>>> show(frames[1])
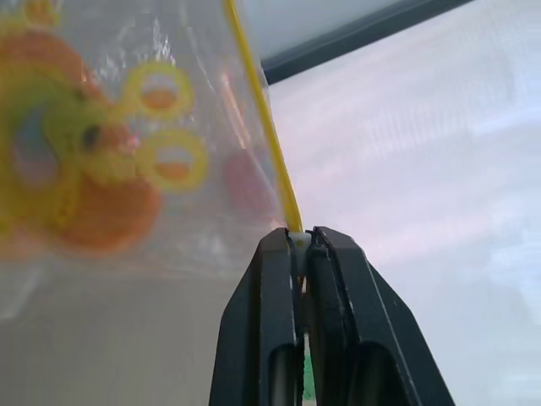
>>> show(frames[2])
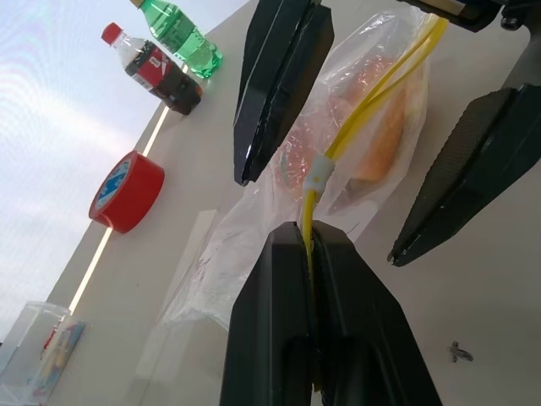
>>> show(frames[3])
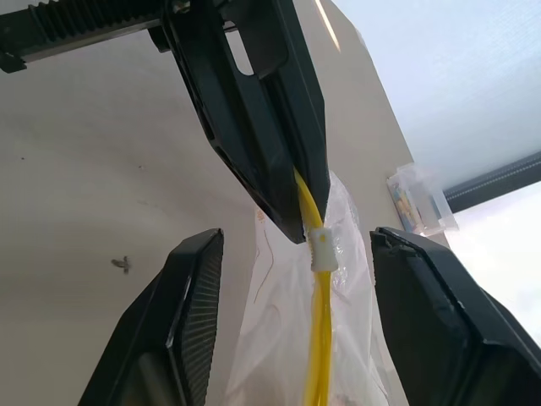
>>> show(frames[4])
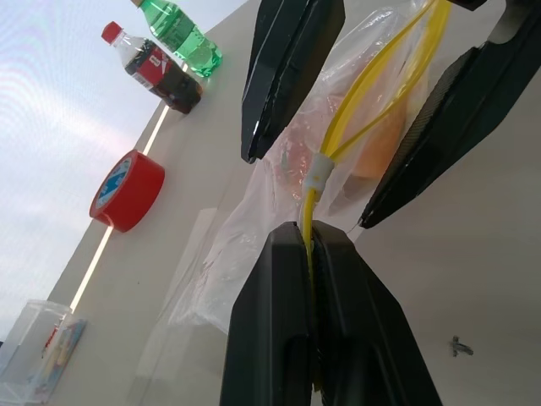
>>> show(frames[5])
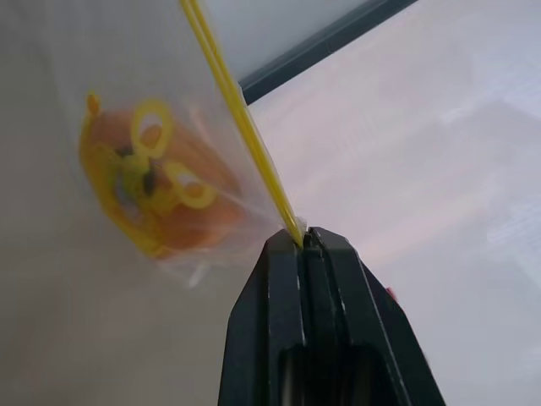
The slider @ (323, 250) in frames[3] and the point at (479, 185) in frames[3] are 88.3 centimetres apart.
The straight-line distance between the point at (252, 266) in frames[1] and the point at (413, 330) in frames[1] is 3.6 centimetres.
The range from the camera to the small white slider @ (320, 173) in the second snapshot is 9.7 centimetres.
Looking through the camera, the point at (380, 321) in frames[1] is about 6.2 centimetres away.
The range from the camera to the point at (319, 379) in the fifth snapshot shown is 6.0 centimetres.
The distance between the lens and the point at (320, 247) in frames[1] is 8.3 centimetres.
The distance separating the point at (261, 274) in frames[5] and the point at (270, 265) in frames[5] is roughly 0.3 centimetres.
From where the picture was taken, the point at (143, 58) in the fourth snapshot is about 51.0 centimetres away.
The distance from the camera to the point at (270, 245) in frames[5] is 7.8 centimetres.
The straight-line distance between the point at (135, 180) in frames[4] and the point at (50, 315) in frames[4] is 19.4 centimetres.
